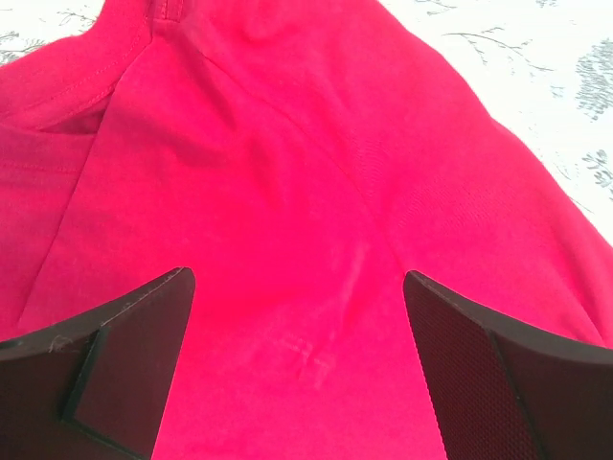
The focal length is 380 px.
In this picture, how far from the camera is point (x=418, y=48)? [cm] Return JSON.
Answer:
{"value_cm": 23.2}
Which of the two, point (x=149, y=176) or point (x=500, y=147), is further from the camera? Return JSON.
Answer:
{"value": "point (x=500, y=147)"}
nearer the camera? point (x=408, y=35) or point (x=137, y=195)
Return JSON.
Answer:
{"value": "point (x=137, y=195)"}
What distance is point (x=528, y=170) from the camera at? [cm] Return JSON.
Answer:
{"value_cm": 27.9}
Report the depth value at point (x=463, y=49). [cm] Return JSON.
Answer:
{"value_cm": 24.6}
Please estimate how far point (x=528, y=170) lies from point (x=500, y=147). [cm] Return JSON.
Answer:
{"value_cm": 3.4}
